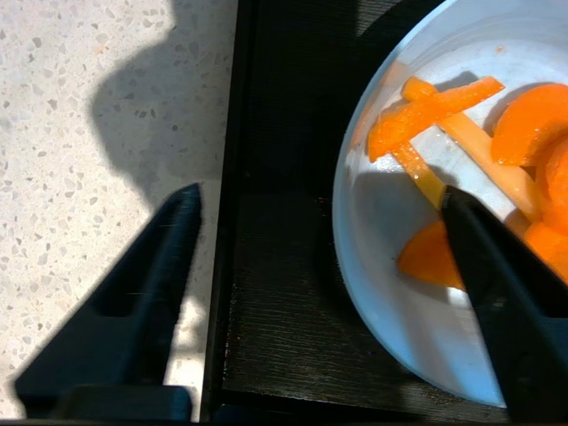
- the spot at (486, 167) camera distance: 13.5 centimetres
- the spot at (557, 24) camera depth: 11.7 centimetres
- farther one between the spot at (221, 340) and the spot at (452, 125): The spot at (221, 340)
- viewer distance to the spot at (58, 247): 16.2 centimetres
